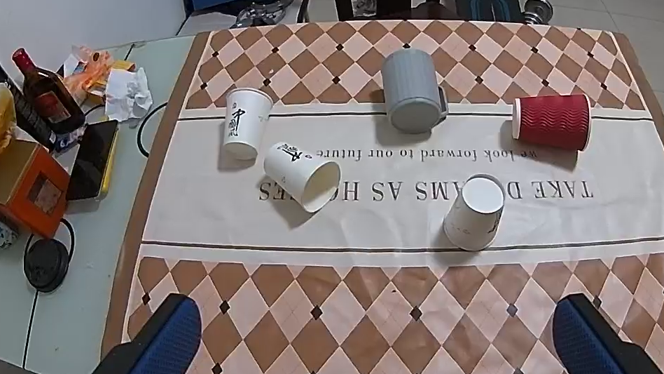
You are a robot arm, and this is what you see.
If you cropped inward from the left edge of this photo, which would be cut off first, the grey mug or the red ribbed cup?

The grey mug.

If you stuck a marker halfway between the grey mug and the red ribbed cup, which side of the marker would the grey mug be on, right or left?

Left.

